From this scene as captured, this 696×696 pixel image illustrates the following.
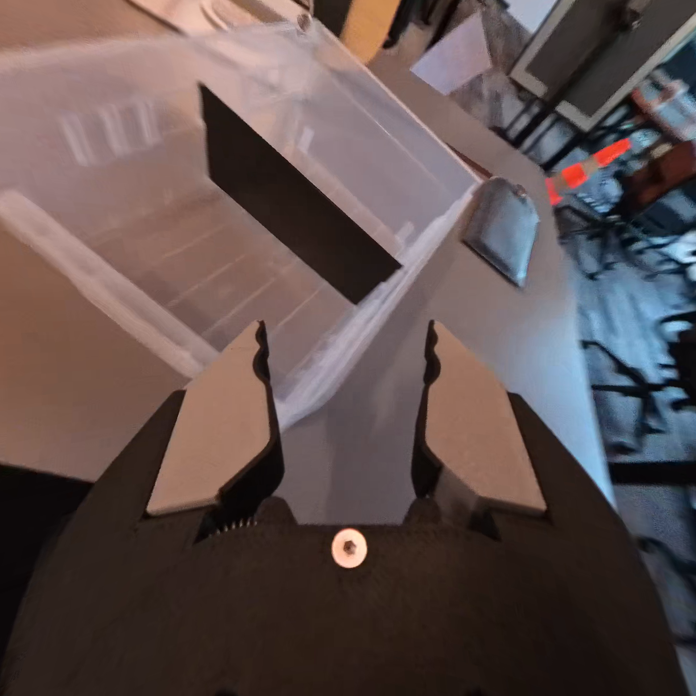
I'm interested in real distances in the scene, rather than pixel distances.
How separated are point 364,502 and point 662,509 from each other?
231.4 cm

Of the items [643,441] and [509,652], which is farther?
[643,441]

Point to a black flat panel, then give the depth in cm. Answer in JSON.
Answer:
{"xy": [293, 195], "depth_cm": 23.1}

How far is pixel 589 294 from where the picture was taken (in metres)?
2.193

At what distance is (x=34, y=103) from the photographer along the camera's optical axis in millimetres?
159

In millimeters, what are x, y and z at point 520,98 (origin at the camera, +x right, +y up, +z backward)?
(1966, 2853, -3338)

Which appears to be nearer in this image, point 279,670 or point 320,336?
point 279,670

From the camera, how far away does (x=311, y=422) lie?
0.776ft

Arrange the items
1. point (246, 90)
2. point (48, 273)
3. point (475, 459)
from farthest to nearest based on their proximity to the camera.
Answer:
1. point (246, 90)
2. point (48, 273)
3. point (475, 459)

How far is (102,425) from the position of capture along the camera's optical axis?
18.4 cm

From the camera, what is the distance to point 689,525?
1627 mm

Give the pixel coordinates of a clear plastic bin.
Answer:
(376,124)

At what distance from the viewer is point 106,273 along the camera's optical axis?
152 millimetres

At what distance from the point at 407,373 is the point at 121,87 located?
29.9cm

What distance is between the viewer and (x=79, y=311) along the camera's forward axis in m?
0.200

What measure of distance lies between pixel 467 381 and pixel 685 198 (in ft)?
9.325

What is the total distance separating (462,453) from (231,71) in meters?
0.317

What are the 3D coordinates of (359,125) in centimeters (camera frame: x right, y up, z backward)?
(1.2, 22.6, -29.7)

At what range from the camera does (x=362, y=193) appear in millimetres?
340
